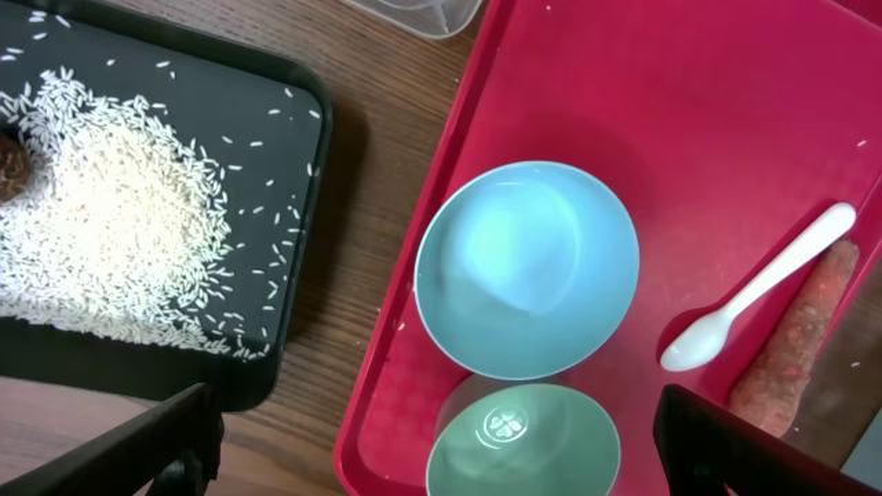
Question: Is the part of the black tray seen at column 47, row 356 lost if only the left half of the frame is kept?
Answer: no

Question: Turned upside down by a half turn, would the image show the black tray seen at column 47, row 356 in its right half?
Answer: yes

